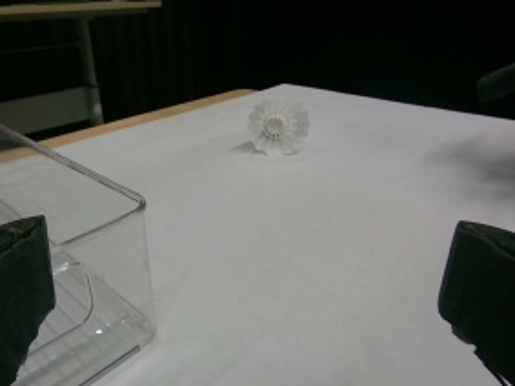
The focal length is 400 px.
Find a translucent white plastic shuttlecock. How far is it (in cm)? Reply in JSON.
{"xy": [281, 115], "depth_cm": 42.3}
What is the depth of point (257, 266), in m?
0.257
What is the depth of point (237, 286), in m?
0.241
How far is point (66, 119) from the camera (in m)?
2.063
